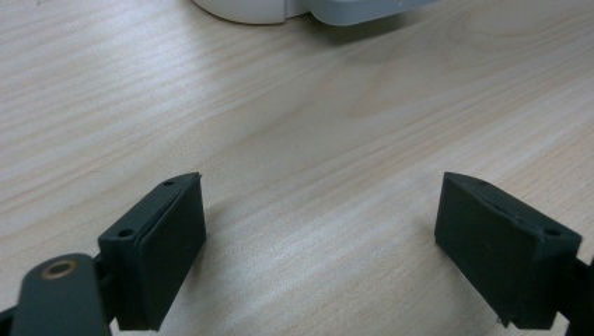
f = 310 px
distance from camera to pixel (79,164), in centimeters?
~12.2 centimeters
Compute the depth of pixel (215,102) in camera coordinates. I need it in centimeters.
~13.9 centimeters
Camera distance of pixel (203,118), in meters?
~0.134 meters
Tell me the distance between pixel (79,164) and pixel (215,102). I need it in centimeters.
~6.0 centimeters
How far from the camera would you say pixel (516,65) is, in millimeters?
~156 millimeters
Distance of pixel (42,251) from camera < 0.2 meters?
yep
